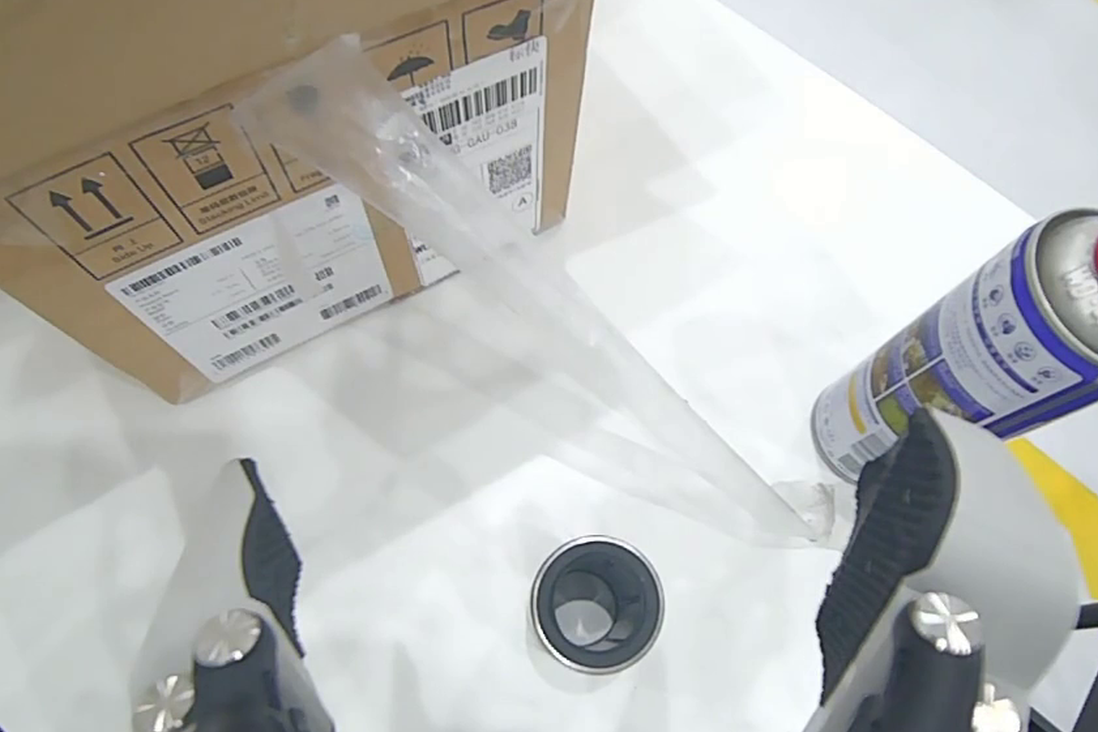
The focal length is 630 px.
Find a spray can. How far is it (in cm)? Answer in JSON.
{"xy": [1077, 315], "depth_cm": 18.8}
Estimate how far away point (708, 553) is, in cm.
31.8
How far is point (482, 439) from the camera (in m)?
0.325
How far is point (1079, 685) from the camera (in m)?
0.907
